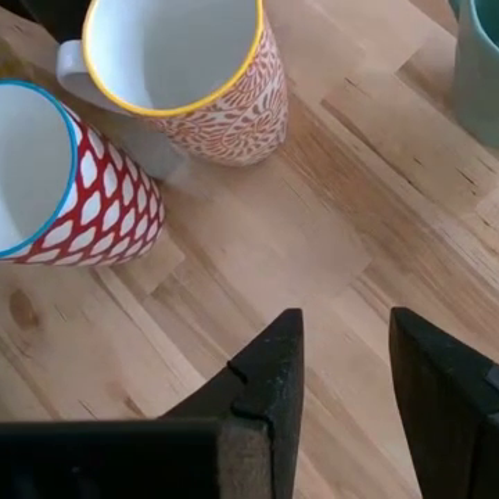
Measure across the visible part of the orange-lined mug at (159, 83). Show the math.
True span ≈ 11.2 cm
Endpoints: (61, 83), (284, 83)
Span in the image = 284 - 61 = 223 px
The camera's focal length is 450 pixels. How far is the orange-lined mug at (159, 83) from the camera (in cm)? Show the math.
Depth = focal length · true span / span in the image = 450 · 11.2 / 223 = 22.6 cm
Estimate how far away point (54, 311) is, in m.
0.305
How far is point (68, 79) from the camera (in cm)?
22.2
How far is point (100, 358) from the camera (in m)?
0.295
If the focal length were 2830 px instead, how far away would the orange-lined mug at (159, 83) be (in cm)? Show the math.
Depth = focal length · true span / span in the image = 2830 · 11.2 / 223 = 142.1 cm
